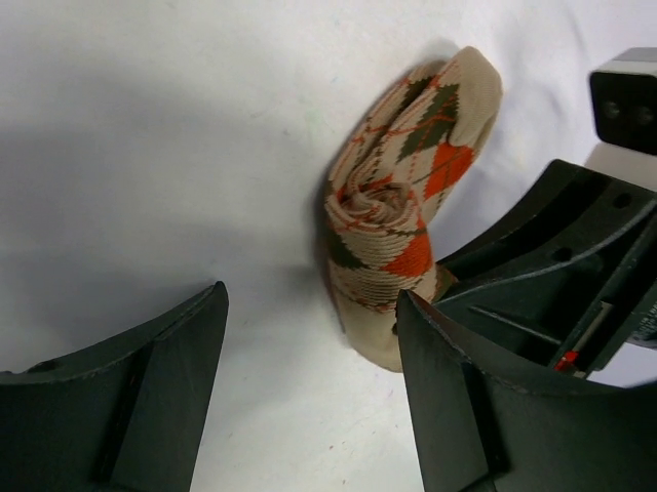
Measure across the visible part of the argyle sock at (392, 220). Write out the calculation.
Real size ≈ 15.1 cm
Opposite edges: (359, 351), (434, 62)
Apparent size = √((434 − 359)² + (351 − 62)²) = 299 px
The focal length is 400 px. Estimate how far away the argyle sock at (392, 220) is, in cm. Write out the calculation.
Depth = focal length × real size ÷ apparent size = 400 × 15.1 ÷ 299 = 20.2 cm
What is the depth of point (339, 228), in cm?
16.2
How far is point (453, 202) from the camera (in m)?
0.26
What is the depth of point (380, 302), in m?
0.18
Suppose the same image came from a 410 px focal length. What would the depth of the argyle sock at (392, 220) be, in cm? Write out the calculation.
Depth = focal length × real size ÷ apparent size = 410 × 15.1 ÷ 299 = 20.7 cm
